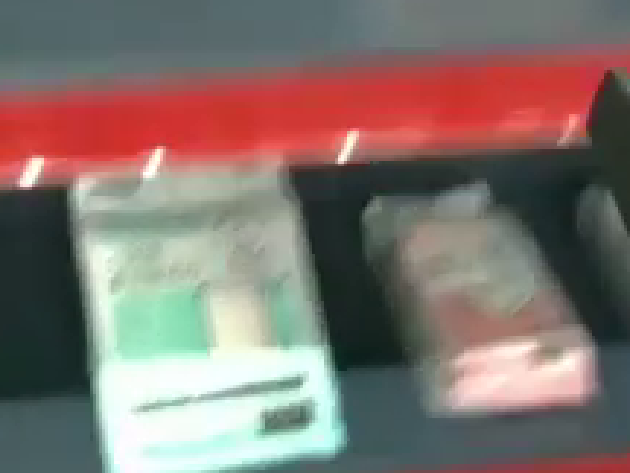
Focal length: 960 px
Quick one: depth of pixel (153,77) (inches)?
16.5 in
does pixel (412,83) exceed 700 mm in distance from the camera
no
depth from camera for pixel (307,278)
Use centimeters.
78.4 cm
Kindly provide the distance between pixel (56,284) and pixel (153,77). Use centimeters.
49.5 cm
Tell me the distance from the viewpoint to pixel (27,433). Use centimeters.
79.0 cm
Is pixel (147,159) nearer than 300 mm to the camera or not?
no
